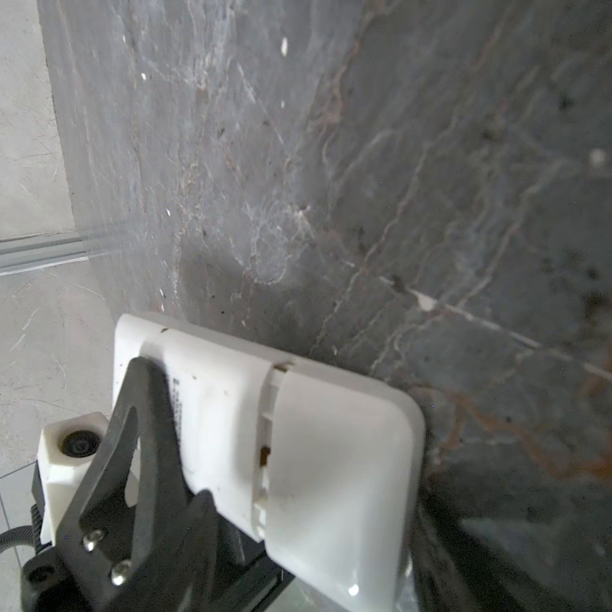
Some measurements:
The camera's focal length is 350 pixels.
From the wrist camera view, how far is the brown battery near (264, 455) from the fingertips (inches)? Roughly 0.7 inches
